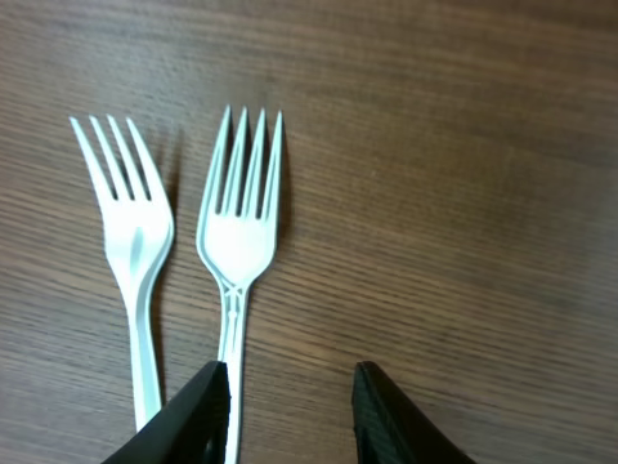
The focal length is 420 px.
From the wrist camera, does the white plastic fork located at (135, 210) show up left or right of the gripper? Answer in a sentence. With the gripper as reference, the white plastic fork located at (135, 210) sits to the left.
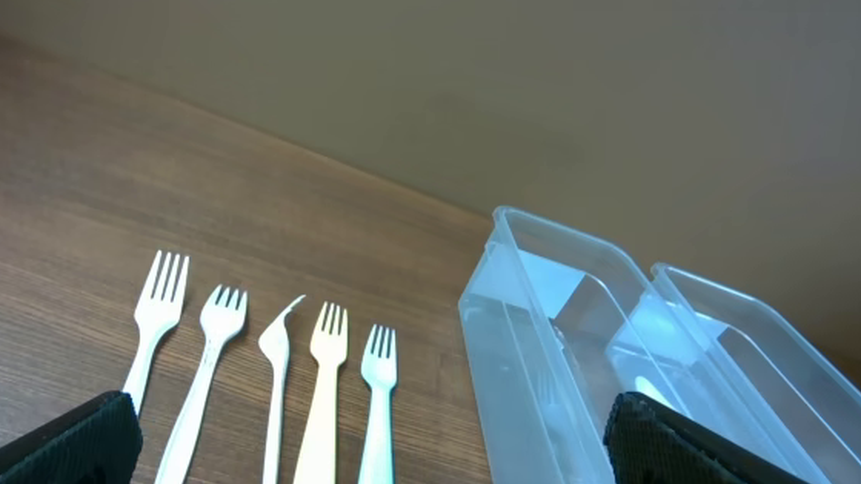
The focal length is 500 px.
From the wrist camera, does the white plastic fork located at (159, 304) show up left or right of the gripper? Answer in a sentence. With the gripper as reference, the white plastic fork located at (159, 304) sits to the left.
